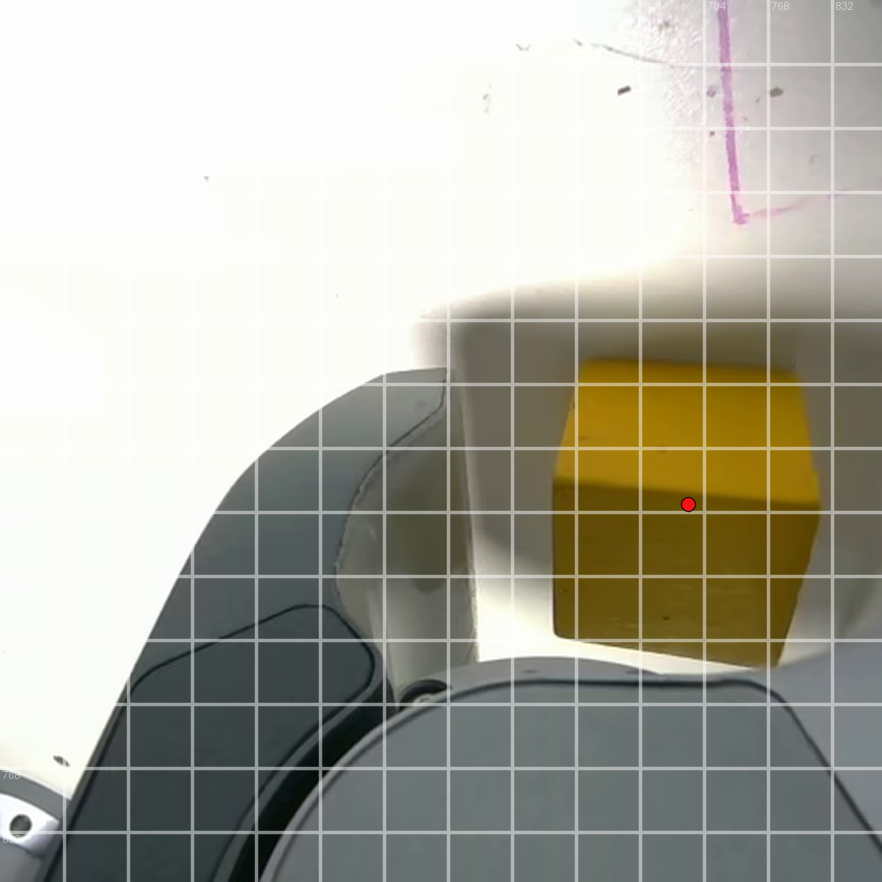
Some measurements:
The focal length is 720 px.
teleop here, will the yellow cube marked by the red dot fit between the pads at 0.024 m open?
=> No.
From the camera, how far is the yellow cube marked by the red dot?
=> About 0.11 m.
